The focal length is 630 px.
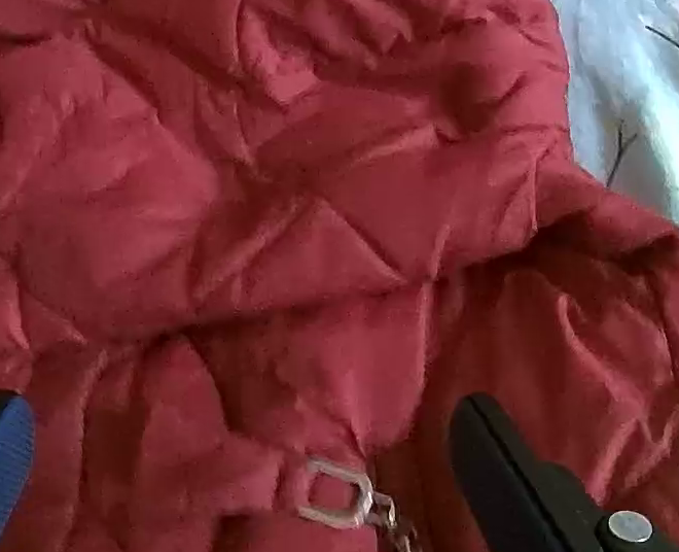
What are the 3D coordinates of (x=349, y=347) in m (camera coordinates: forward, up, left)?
(0.187, -0.021, -0.003)

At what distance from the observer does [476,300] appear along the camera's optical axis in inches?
7.44

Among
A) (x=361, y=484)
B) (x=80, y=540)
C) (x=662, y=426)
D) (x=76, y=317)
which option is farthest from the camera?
(x=76, y=317)

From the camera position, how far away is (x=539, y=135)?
7.75 inches

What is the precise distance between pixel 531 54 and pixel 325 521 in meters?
0.164

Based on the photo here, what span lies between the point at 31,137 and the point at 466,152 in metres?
0.181

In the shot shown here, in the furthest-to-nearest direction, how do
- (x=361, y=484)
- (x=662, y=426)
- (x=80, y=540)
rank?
1. (x=80, y=540)
2. (x=361, y=484)
3. (x=662, y=426)

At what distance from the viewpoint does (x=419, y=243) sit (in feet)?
0.613

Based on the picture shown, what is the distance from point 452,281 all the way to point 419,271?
0.015m

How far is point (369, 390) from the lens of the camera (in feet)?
0.601

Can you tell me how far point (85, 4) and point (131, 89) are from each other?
0.355 feet

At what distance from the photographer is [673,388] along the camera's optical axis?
146 millimetres

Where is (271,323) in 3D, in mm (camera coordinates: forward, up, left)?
(205, -16, 22)

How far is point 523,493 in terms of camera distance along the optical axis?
86mm

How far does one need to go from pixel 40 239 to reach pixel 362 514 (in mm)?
158

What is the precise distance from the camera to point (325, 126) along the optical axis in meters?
0.220

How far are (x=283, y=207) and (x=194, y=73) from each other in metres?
0.081

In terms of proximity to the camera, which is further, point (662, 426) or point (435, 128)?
point (435, 128)

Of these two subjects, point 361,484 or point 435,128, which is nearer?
point 361,484

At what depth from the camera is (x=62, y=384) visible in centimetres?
23.0

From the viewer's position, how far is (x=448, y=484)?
16.3 cm

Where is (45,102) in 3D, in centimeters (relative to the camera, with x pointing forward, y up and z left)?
(25.2, 7.7, 12.9)

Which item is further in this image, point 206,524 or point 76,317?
point 76,317
